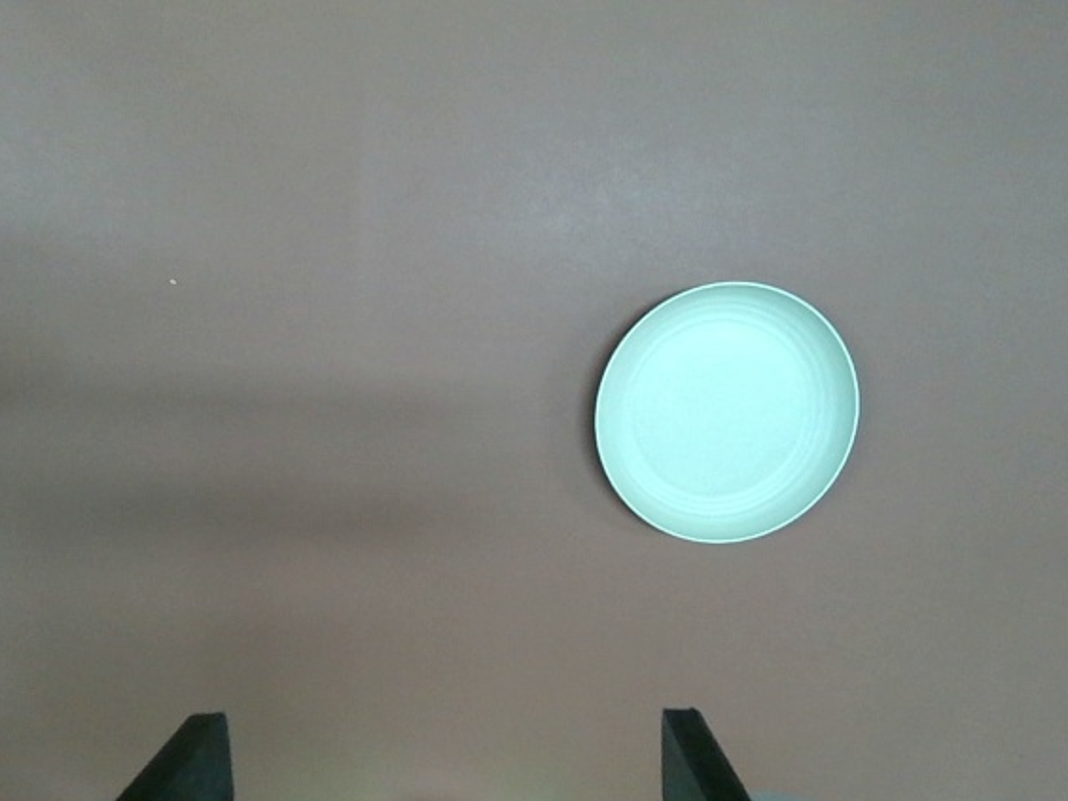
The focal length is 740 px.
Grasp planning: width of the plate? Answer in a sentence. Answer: Measured across, the plate comes to 22.5 cm.
